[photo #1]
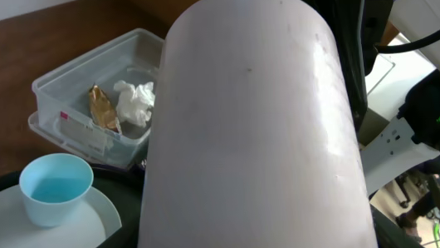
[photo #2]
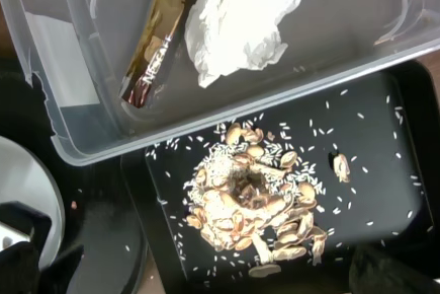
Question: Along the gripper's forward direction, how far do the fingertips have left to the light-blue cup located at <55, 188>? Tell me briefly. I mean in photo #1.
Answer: 22 cm in the pointing direction.

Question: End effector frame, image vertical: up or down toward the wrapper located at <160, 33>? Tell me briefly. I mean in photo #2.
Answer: Nudge it up.

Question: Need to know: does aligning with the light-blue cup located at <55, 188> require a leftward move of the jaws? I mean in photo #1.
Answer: Yes.

